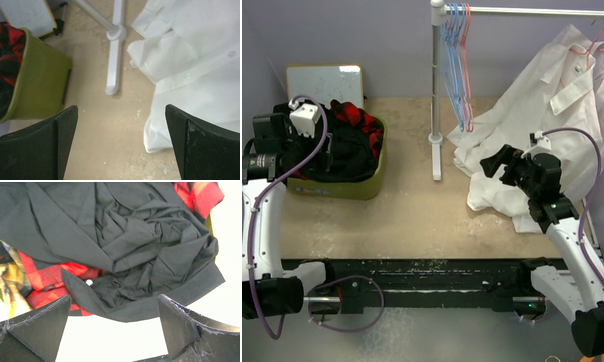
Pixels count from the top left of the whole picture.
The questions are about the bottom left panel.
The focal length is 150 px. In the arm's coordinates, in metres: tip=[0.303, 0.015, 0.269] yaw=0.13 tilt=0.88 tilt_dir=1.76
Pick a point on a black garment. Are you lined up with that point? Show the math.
Black garment: pixel (123, 245)
Spot straight below the gripper: (119, 291)
Error right in the picture ≈ 0.007 m
Error up in the picture ≈ 0.067 m
Picture right, in the arm's axes = (cos(yaw), sin(yaw)) = (cos(0.13), sin(0.13)) = (0.992, 0.130)
Picture up, in the arm's axes = (-sin(yaw), cos(yaw)) = (-0.130, 0.992)
Move = error right * picture right + error up * picture up = 0.007 * (0.992, 0.130) + 0.067 * (-0.130, 0.992) = (-0.002, 0.067) m
New position = tip + move = (0.303, 0.015) + (-0.002, 0.067) = (0.301, 0.082) m
Distance to move = sqrt((-0.002)^2 + 0.067^2) = 0.067 m
Lined up (within 0.02 m)? 0.067 >= 0.02, so no
